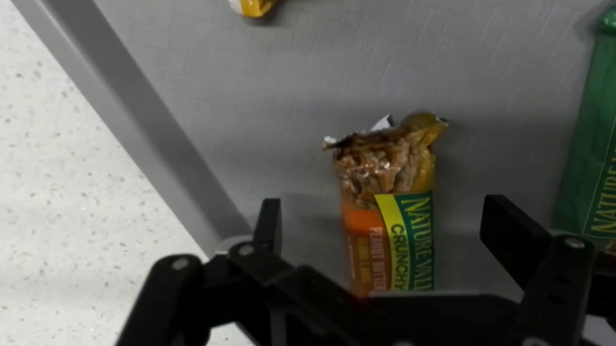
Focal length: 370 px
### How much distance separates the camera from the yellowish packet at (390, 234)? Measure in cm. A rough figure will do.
about 16cm

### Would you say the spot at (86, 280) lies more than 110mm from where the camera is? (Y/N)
Y

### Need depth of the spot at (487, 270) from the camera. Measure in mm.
about 199mm

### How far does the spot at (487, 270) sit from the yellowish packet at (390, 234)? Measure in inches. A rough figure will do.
about 3in

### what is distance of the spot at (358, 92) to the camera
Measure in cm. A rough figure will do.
about 16cm

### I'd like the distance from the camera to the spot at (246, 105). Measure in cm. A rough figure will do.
about 17cm

